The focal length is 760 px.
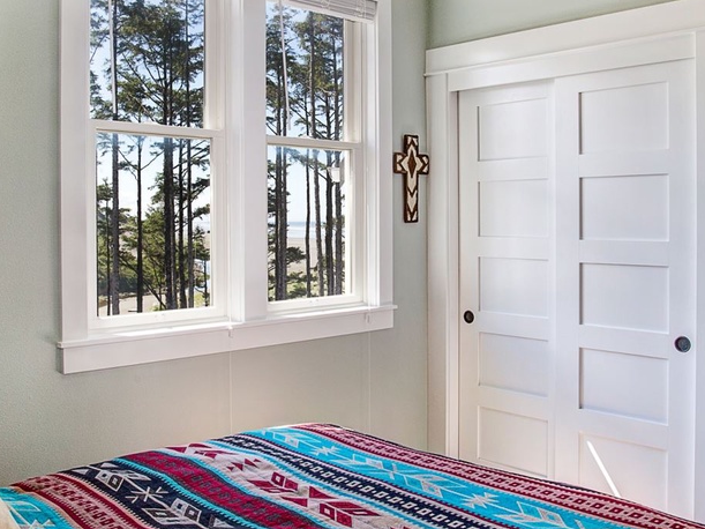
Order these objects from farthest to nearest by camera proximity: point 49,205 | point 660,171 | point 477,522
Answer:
point 660,171 → point 49,205 → point 477,522

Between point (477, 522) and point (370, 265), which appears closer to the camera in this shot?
point (477, 522)

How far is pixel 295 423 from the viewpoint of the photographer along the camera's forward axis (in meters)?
3.31

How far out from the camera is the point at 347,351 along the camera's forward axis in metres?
3.50

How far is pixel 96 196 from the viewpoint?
8.91 ft

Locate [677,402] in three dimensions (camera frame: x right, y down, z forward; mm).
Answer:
(1281, 538, 3025)

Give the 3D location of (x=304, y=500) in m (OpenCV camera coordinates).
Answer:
(-0.12, 0.56, 1.83)

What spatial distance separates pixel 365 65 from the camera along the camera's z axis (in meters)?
3.60

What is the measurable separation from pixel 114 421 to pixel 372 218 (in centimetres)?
150

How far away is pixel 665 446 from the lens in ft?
10.1

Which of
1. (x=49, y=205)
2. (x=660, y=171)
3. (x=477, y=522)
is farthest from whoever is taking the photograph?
(x=660, y=171)

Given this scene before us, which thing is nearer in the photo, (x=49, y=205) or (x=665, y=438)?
(x=49, y=205)

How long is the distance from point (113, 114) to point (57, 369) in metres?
0.92

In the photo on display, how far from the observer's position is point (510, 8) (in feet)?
11.5

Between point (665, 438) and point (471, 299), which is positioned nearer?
point (665, 438)

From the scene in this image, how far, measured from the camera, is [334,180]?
355 cm

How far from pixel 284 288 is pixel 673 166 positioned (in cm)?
168

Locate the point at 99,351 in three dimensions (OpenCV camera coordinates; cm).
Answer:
(-88, 30, 264)

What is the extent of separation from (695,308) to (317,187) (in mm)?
1661

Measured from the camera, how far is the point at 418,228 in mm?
3831

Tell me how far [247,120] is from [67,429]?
1.33 m

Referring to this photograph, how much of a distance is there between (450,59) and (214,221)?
1489 mm

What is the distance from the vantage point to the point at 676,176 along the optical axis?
9.78 ft
